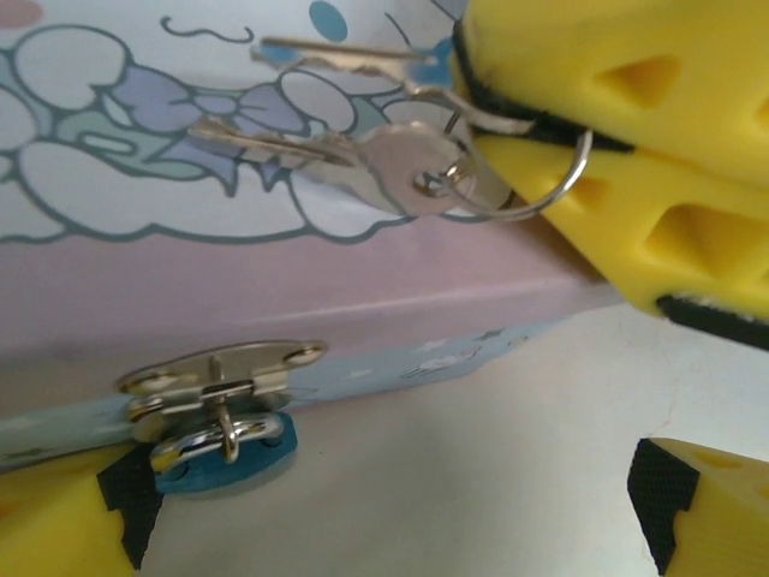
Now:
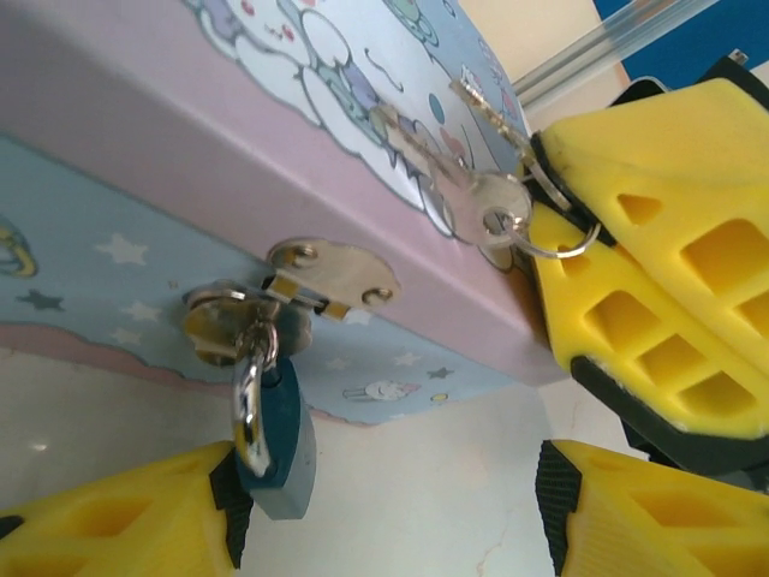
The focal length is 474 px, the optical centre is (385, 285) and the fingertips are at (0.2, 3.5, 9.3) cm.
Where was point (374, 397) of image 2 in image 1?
[437, 368]
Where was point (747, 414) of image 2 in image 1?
out of view
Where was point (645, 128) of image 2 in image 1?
out of view
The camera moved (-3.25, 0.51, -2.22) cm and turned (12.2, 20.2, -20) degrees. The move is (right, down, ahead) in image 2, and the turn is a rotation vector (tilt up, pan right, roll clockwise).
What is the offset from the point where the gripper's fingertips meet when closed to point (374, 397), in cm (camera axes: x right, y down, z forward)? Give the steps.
Same point in image 1: (437, 368)
Lens distortion: small
With the camera's turn undone = (437, 368) rotated by (-12.2, -20.2, 20) degrees = (213, 465)
Shift in x = 213 - 374 = -161 px
Pixels from centre = 213 - 385 = -172 px
Depth = (focal length * move right - pixels from centre * move ahead) / shift = (474 * (-3.25) - (-172) * (-2.22)) / (-161) = (-1540.5 - 381.84) / (-161) = -1922.34 / (-161) = 11.9 cm
Right of the camera = (x - centre x) * depth / focal length = (374 - 385) * 11.9 / 474 = -0.3 cm
Down from the camera = (y - centre y) * depth / focal length = (397 - 285) * 11.9 / 474 = 2.8 cm
From the fingertips = (right, down, depth) - fingertips = (-0.3, 2.8, 11.9) - (0.2, 3.5, 9.3) = (-0.5, -0.7, 2.6) cm
Between the fingers? no
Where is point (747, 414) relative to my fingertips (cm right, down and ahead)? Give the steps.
Same point in image 1: out of view, so can't triangulate
Depth ~ 8.2 cm
Right of the camera = (x - centre x) * depth / focal length = (747 - 385) * 8.2 / 474 = 6.3 cm
Down from the camera = (y - centre y) * depth / focal length = (414 - 285) * 8.2 / 474 = 2.2 cm
From the fingertips = (right, down, depth) - fingertips = (6.3, 2.2, 8.2) - (0.2, 3.5, 9.3) = (6.1, -1.3, -1.1) cm
Between the fingers? no
